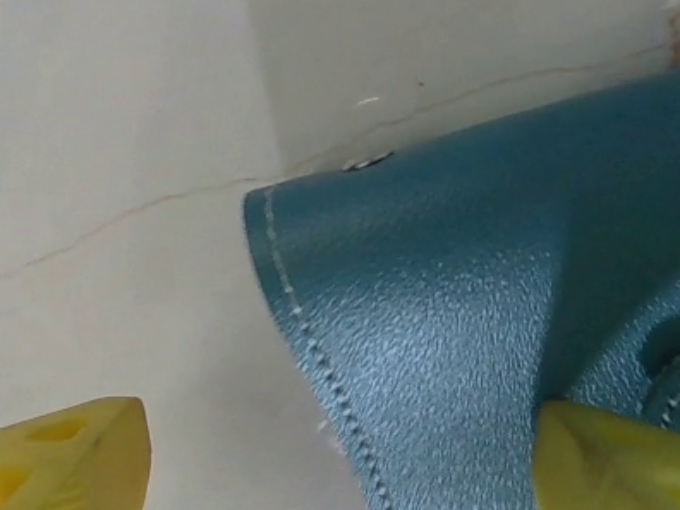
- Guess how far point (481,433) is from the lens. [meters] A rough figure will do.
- The depth is 0.10 meters.
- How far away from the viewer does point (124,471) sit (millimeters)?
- That's 88 millimeters.
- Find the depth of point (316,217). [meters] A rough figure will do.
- Roughly 0.09 meters.
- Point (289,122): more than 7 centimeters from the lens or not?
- yes
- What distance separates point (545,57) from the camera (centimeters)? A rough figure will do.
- About 9 centimeters from the camera.
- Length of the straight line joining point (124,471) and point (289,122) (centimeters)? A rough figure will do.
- Roughly 5 centimeters in a straight line.
